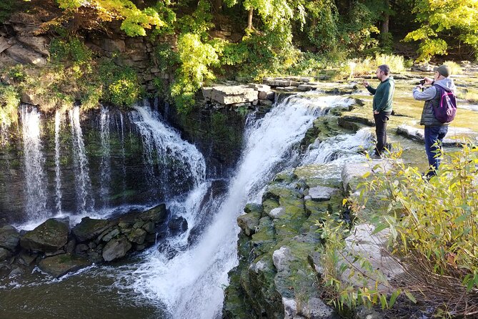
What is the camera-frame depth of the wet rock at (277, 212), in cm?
510.7
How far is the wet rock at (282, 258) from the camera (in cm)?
386.1
